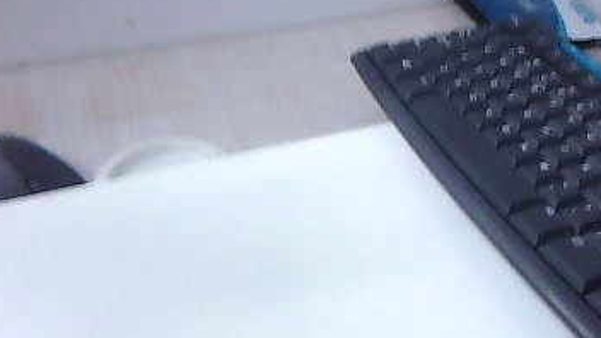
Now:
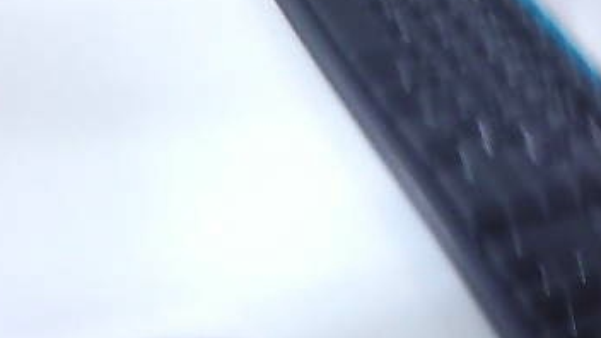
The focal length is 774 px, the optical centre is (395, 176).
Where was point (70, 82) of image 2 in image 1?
[238, 245]
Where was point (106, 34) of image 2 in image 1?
[269, 202]
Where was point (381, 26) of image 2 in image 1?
[521, 163]
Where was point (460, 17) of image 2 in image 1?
out of view
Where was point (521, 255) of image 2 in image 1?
out of view
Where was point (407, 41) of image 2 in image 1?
[548, 174]
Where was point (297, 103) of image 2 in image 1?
[446, 244]
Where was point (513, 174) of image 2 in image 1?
out of view
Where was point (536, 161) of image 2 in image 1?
out of view
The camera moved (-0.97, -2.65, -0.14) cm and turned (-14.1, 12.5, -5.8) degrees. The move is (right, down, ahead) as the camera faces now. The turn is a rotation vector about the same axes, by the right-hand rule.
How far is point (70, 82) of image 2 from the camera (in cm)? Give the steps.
In image 1: (238, 245)
Lens distortion: small
With the camera's turn undone = (238, 245) rotated by (14.1, -12.5, 5.8) degrees = (51, 24)
Parallax in y = 24 − 82 = -58 px
Pixels from centre = 24 − 176 = -152 px
Depth = (focal length × move down − pixels from centre × move ahead) / parallax = (774 × (-2.65) − (-152) × (-0.14)) / (-58) = (-2051.1 − 21.28) / (-58) = -2072.38 / (-58) = 35.7 cm
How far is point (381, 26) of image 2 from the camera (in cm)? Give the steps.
In image 1: (521, 163)
Lens distortion: small
With the camera's turn undone = (521, 163) rotated by (14.1, -12.5, 5.8) degrees = (362, -27)
Parallax in y = -27 − 26 = -53 px
Pixels from centre = -27 − 176 = -203 px
Depth = (focal length × move down − pixels from centre × move ahead) / parallax = (774 × (-2.65) − (-203) × (-0.14)) / (-53) = (-2051.1 − 28.42) / (-53) = -2079.52 / (-53) = 39.2 cm
